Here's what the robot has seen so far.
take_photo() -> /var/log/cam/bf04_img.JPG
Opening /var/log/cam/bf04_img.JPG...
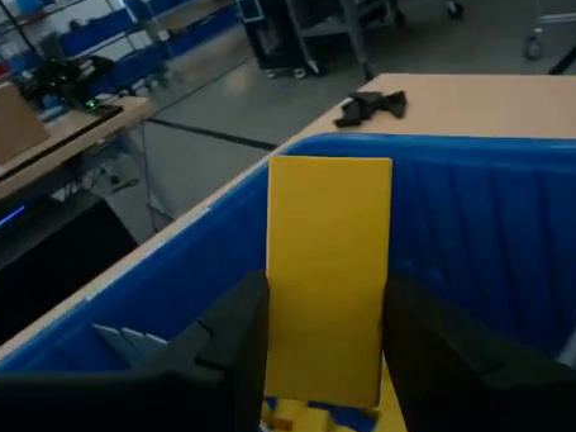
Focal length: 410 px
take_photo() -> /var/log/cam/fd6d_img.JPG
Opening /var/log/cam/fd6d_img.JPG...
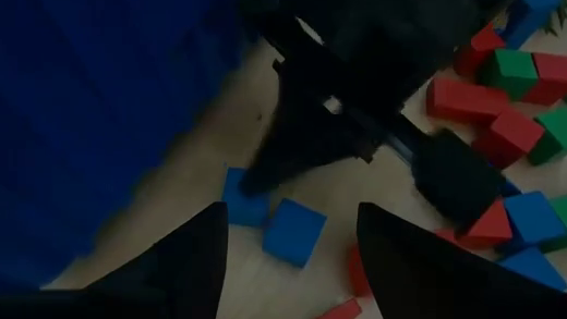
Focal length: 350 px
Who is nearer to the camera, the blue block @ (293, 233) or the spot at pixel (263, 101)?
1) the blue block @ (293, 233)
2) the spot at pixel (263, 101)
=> 1
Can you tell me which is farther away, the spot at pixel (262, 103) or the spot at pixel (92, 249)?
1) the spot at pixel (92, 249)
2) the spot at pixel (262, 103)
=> 2
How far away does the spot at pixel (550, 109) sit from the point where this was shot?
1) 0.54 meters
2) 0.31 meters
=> 2
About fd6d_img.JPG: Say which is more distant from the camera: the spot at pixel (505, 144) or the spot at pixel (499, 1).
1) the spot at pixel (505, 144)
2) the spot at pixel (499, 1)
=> 1
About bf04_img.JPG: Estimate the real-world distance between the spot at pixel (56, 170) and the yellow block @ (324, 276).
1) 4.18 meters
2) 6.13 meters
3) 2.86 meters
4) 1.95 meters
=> 4
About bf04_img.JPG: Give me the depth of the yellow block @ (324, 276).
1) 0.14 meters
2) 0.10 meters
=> 2
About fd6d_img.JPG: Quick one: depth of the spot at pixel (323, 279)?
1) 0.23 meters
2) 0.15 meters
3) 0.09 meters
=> 1
